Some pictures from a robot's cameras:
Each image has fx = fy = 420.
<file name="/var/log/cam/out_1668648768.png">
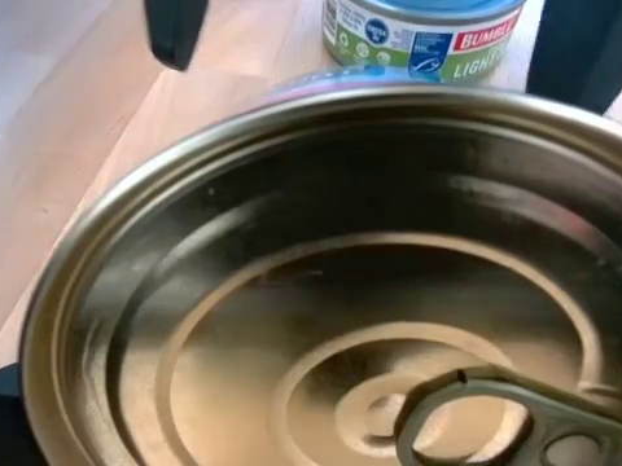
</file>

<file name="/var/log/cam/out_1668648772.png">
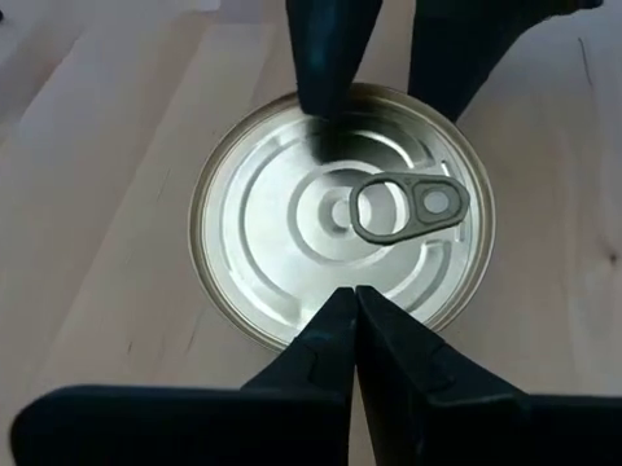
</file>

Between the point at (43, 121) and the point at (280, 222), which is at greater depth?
The point at (43, 121)

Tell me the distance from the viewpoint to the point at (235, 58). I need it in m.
0.215 meters

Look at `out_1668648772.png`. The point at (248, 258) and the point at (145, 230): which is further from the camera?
The point at (145, 230)

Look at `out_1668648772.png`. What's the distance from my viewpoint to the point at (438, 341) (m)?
0.076 meters

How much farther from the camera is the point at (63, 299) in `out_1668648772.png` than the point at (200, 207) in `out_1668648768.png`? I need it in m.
0.098 meters

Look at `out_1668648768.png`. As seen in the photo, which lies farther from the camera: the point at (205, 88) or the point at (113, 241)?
The point at (205, 88)

